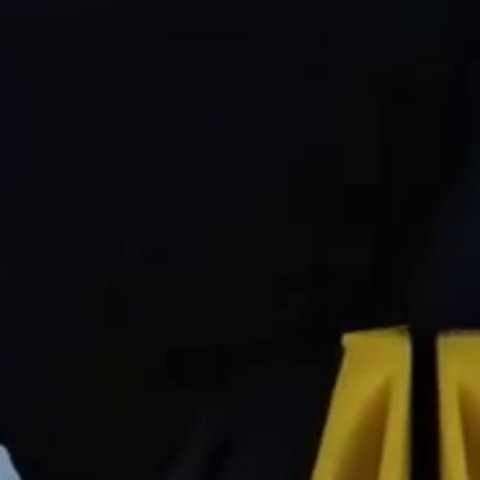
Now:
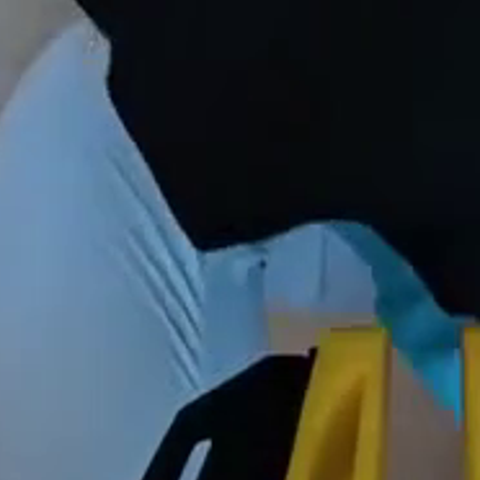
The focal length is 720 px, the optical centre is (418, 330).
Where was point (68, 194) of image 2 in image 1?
out of view
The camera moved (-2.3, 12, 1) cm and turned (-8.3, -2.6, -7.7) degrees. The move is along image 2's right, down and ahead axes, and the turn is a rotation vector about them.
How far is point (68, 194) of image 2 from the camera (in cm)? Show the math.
Match in image 1: out of view, so can't triangulate
Depth by eye ≈ 33.0 cm
